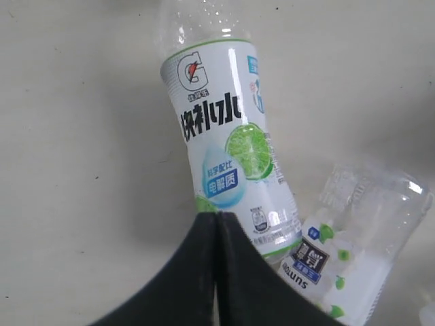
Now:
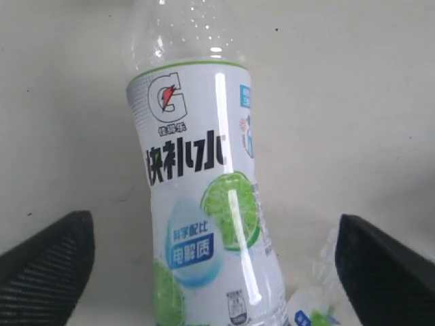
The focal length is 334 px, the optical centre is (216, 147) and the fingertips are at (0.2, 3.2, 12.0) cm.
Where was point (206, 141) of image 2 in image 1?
[225, 101]
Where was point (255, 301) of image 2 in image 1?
[272, 214]
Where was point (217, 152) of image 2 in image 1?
[234, 109]
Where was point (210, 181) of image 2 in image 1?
[231, 131]
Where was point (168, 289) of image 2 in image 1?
[207, 212]
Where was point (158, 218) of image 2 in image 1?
[195, 164]
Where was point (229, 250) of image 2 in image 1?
[249, 179]
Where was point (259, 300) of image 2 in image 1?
[276, 213]
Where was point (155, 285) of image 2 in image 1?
[198, 212]
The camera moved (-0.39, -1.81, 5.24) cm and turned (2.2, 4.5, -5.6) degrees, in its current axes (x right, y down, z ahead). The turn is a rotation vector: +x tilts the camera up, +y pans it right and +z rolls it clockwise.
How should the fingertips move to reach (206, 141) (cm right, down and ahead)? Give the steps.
In image 1: (225, 101)
Lens distortion: small
With the camera's turn undone = (225, 101) rotated by (-2.2, -4.5, 5.6) degrees = (203, 114)
Shift in y = 114 - 141 = -27 px
Pixels from centre = 114 - 147 = -33 px
Depth = (focal length * move down - pixels from centre * move ahead) / shift = (334 * (-1.81) - (-33) * 5.24) / (-27) = (-604.54 - (-172.92)) / (-27) = -431.62 / (-27) = 16.0 cm
Right of the camera = (x - centre x) * depth / focal length = (206 - 216) * 16.0 / 334 = -0.5 cm
Down from the camera = (y - centre y) * depth / focal length = (141 - 147) * 16.0 / 334 = -0.3 cm
From the fingertips = (right, down, depth) - fingertips = (-0.5, -0.3, 16.0) - (0.2, 3.2, 12.0) = (-0.7, -3.5, 4.0) cm
Between the fingers? no
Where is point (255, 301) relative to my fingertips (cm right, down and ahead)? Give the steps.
In image 1: (272, 214)
Lens distortion: small
With the camera's turn undone = (272, 214) rotated by (-2.2, -4.5, 5.6) degrees = (238, 231)
Shift in y = 231 - 301 = -70 px
Pixels from centre = 231 - 147 = 84 px
Depth = (focal length * move down - pixels from centre * move ahead) / shift = (334 * (-1.81) - 84 * 5.24) / (-70) = (-604.54 - 440.16) / (-70) = -1044.7 / (-70) = 14.9 cm
Right of the camera = (x - centre x) * depth / focal length = (255 - 216) * 14.9 / 334 = 1.7 cm
Down from the camera = (y - centre y) * depth / focal length = (301 - 147) * 14.9 / 334 = 6.9 cm
From the fingertips = (right, down, depth) - fingertips = (1.7, 6.9, 14.9) - (0.2, 3.2, 12.0) = (1.5, 3.7, 2.9) cm
Between the fingers? no
